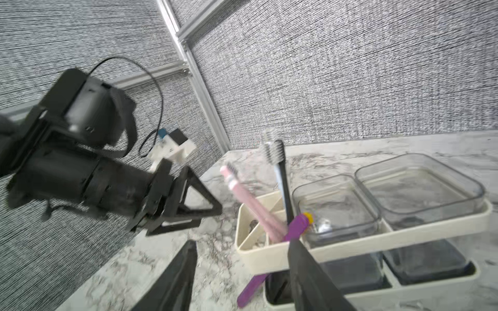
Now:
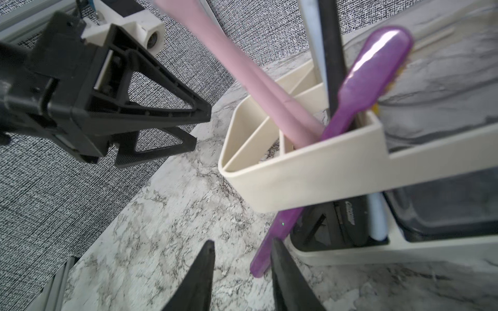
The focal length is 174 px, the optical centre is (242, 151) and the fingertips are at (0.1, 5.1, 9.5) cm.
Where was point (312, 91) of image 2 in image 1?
[280, 212]
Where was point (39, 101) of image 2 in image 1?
[156, 208]
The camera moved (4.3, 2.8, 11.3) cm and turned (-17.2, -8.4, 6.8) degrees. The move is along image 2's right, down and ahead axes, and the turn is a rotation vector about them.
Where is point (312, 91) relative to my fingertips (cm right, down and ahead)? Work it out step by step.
Same point in image 1: (280, 212)
Lens distortion: small, but non-square pixels can throw off triangulation
Depth by eye ≈ 9.7 cm
Right of the camera ≈ 3.9 cm
Down from the camera ≈ -3.1 cm
From the fingertips = (right, down, depth) − fingertips = (3.9, -3.1, 9.7) − (0.1, 5.1, 9.5) = (3.8, -8.2, 0.2) cm
Between the fingers? no
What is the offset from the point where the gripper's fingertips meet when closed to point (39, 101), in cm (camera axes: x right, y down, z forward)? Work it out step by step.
Same point in image 1: (156, 208)
Lens distortion: small
Without the rotation = (156, 208) rotated by (17.2, 8.4, -6.8) degrees = (193, 160)
Parallax in x = 193 − 39 = 154 px
Pixels from centre = 193 − 242 = -49 px
Depth = (focal length × move right − pixels from centre × move ahead) ÷ parallax = (174 × 4.3 − (-49) × 11.3) ÷ 154 = (748.2 − (-553.7)) ÷ 154 = 1301.9 ÷ 154 = 8.5 cm
Right of the camera ≈ -10.0 cm
Down from the camera ≈ -2.2 cm
From the fingertips = (right, down, depth) − fingertips = (-10.0, -2.2, 8.5) − (0.1, 5.1, 9.5) = (-10.1, -7.3, -1.0) cm
Between the fingers? no
